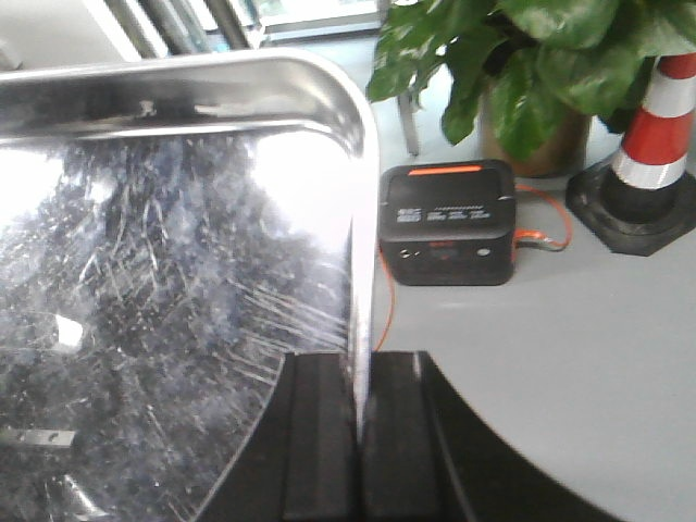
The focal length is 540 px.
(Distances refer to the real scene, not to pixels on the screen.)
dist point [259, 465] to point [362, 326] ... 83 mm
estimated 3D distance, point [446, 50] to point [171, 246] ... 1047 mm
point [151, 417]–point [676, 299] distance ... 1288 mm
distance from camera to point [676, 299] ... 1213 mm
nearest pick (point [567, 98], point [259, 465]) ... Point [259, 465]
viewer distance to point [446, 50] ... 1147 mm
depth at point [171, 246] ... 227 mm
